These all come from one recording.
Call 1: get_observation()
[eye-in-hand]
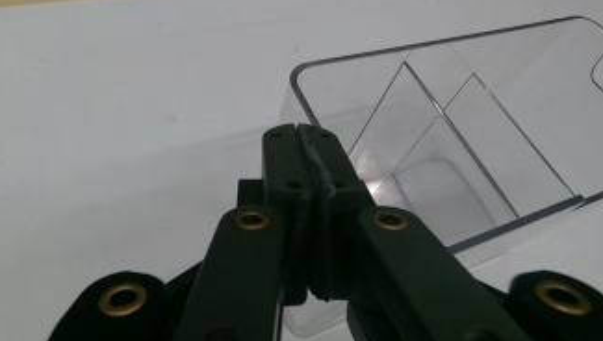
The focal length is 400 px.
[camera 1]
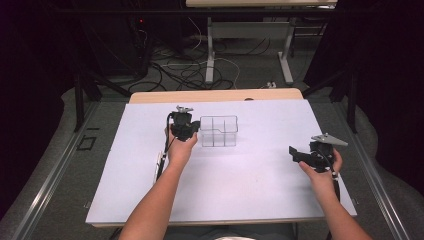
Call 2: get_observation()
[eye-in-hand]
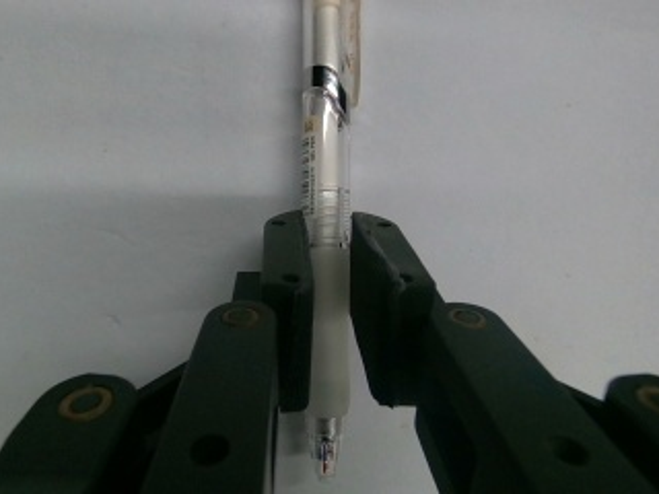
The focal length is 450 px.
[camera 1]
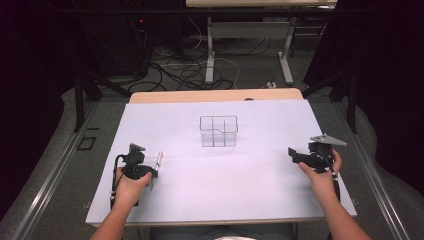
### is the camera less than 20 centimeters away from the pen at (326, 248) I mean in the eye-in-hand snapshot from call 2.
Yes.

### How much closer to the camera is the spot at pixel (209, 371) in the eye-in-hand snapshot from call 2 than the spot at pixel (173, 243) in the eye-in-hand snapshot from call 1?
12.1 centimeters.

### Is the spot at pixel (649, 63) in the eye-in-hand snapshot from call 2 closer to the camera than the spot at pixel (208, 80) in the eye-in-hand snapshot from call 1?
Yes.

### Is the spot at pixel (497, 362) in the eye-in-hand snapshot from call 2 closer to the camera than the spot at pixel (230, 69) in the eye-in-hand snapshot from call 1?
Yes.

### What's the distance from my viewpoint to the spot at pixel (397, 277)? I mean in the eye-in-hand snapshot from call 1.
6.3 centimeters.

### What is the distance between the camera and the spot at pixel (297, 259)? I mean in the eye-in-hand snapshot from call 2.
8.3 centimeters.

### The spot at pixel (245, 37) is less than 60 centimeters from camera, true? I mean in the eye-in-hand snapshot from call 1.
Yes.

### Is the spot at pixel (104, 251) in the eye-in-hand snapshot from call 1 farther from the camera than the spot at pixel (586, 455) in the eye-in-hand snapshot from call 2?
Yes.

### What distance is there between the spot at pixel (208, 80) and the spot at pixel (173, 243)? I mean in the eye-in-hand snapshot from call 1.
10.2 centimeters.

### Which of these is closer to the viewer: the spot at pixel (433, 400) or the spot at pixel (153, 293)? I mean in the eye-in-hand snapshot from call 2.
The spot at pixel (433, 400).

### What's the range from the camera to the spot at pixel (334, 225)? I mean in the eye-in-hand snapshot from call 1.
8.6 centimeters.

